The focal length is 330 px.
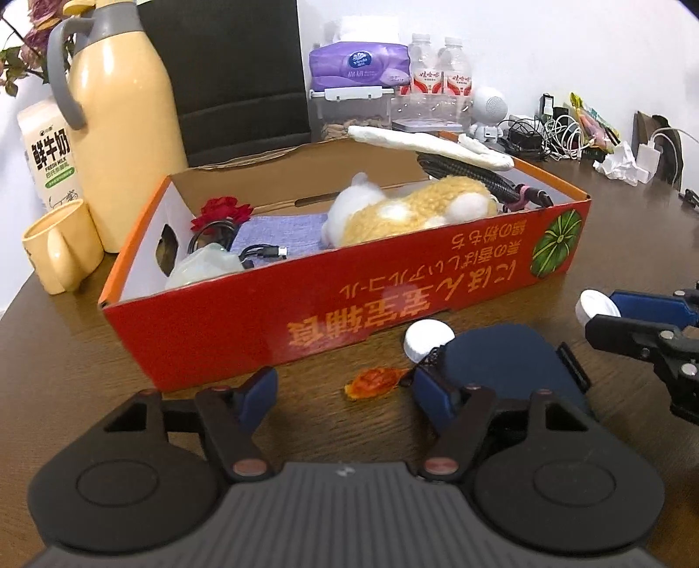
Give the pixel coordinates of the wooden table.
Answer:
[60,349]

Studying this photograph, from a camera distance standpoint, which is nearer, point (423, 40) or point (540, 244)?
point (540, 244)

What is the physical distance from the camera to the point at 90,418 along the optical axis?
0.15 m

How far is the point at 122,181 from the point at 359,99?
317mm

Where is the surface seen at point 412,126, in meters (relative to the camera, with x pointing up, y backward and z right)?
(0.251, -0.445, 0.099)

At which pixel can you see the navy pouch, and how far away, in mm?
(502, 362), 131 mm

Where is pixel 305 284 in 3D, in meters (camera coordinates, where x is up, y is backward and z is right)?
(0.003, -0.151, -0.019)

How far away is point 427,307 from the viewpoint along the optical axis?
0.19 meters

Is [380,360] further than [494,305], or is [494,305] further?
[494,305]

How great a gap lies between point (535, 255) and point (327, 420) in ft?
0.58

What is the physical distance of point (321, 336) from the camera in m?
0.18

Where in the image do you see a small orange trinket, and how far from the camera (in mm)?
(371, 382), 162 mm

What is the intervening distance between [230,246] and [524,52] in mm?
732

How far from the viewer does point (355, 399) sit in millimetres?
162

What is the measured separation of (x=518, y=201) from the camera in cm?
19.6

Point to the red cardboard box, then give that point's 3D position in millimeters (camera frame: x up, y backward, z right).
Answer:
(349, 301), at (-5, -167, 1)

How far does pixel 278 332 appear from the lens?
6.48 inches

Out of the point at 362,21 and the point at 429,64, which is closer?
the point at 362,21

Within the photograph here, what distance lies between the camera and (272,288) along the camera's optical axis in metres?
0.15

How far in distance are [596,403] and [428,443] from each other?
107 millimetres

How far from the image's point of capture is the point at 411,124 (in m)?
0.46
